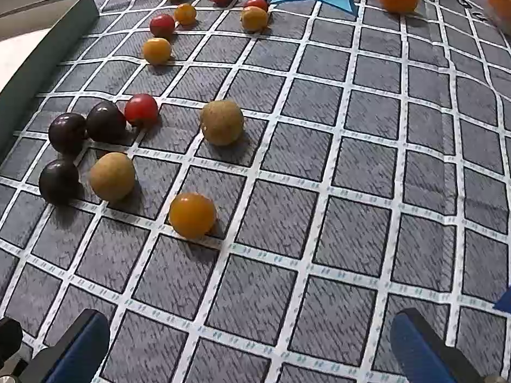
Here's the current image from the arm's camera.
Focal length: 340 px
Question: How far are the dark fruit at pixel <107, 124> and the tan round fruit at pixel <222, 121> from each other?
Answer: ~7.7 centimetres

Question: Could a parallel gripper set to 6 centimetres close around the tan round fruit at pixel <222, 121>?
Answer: yep

